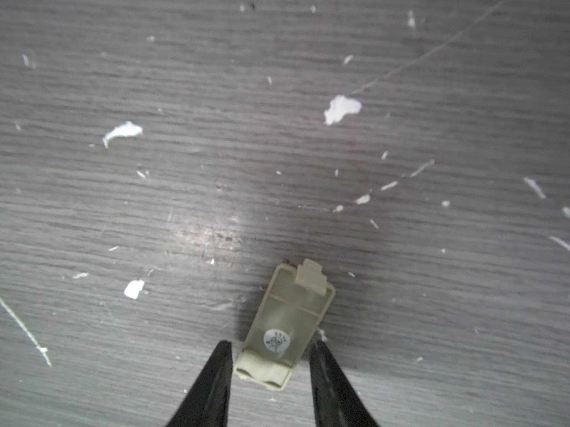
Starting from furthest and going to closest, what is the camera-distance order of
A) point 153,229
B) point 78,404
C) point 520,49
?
point 78,404
point 153,229
point 520,49

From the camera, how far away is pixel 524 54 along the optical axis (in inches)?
2.78

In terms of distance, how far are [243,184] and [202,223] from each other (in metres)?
0.022

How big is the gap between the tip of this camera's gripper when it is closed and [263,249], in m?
0.039

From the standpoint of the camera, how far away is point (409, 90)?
0.074 metres

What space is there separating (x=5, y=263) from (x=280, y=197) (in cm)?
12.9

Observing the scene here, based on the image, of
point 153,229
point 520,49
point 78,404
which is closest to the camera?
point 520,49

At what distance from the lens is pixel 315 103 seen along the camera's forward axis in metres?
0.076

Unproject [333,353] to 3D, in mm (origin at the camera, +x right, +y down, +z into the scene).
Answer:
(20, 56, 102)

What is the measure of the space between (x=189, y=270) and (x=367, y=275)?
0.229ft

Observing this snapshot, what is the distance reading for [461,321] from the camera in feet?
0.310

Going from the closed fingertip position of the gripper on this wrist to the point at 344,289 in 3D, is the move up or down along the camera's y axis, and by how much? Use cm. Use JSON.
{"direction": "up", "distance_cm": 2.4}

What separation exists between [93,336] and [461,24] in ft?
0.588

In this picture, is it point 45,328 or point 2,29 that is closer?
point 2,29

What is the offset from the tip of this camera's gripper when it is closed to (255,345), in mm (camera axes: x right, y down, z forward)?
(-6, 2, 8)

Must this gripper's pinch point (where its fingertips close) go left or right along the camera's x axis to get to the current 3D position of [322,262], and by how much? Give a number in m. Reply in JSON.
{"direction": "right", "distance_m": 0.020}

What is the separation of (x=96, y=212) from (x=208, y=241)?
1.82 inches

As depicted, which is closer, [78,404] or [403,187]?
[403,187]

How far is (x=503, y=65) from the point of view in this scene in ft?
0.234

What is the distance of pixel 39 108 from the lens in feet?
0.265

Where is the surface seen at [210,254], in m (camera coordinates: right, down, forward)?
(-0.030, 0.015, 0.093)

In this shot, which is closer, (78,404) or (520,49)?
(520,49)

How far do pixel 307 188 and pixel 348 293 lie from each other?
4.2 cm

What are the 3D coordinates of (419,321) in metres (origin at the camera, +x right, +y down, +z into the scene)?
(0.052, 0.039, 0.096)

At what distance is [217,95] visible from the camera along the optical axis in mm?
77

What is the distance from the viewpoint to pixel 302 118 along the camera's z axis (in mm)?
78

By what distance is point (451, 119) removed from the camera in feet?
0.248
